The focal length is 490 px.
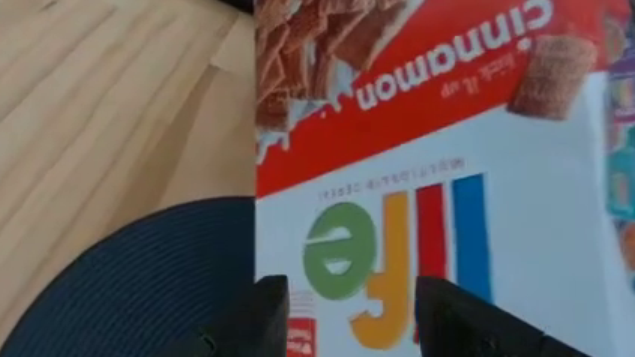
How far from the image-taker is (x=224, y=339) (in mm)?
71

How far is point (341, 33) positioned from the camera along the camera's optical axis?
26.2cm

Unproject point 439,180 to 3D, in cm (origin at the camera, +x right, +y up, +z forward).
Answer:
(5.2, -0.1, 21.1)

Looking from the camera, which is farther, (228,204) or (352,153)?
(228,204)

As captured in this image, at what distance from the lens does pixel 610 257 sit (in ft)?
0.540

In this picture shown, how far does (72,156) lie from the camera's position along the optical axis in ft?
1.317

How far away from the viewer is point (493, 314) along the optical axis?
3.21 inches

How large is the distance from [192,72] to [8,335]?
308mm

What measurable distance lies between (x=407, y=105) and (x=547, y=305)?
0.343 feet

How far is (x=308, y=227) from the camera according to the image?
0.262 meters

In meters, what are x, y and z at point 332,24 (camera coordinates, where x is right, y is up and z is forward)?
(0.008, 0.082, 0.267)

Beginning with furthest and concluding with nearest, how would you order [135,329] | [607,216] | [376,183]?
[135,329]
[376,183]
[607,216]

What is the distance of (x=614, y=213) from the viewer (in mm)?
170

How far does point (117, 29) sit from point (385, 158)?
400mm

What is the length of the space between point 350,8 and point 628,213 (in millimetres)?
163

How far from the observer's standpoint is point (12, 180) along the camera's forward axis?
0.369 meters

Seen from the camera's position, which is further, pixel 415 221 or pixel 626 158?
pixel 415 221
